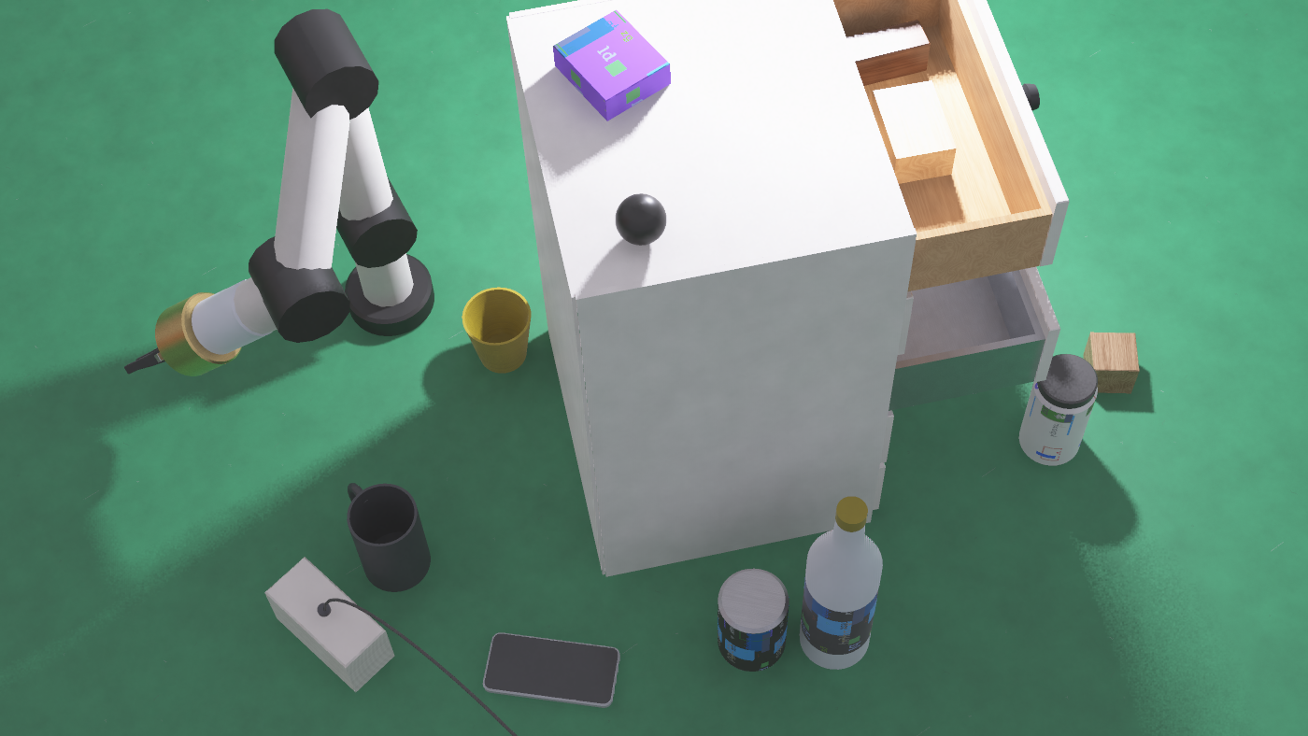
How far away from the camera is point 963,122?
186.1 centimetres

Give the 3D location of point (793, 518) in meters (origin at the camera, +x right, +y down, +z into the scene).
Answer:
(0.154, 0.166, 2.087)

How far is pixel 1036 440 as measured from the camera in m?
2.130

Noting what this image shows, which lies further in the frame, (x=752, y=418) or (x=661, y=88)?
(x=752, y=418)

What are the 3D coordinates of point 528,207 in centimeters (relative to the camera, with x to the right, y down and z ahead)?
(-15.8, -20.1, 237.8)

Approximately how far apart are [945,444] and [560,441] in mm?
445

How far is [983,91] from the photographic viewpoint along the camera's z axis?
1.813m

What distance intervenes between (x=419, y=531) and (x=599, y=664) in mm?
241

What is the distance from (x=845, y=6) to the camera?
1872mm

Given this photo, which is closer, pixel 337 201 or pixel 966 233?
pixel 966 233

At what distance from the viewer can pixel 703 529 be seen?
2060 millimetres

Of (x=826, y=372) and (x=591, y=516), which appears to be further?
(x=591, y=516)

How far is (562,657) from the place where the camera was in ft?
6.730

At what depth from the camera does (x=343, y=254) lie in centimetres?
234.7

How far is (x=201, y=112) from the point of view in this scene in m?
2.471

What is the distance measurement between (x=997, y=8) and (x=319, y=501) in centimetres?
111.3

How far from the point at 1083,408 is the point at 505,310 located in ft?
2.219
